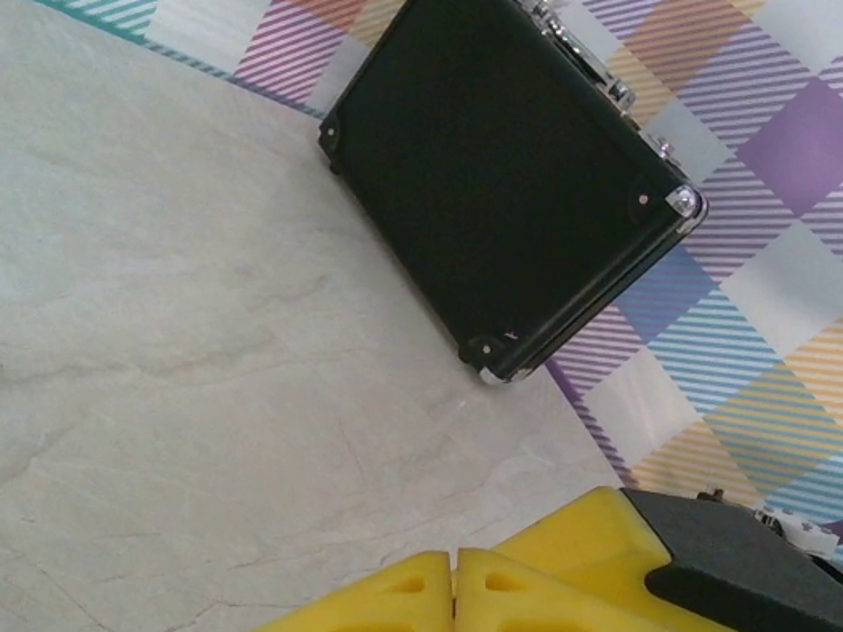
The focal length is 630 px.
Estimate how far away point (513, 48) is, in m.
0.46
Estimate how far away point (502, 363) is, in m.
0.49
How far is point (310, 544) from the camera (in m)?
0.30
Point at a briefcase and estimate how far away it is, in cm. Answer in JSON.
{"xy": [484, 140], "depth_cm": 48.2}
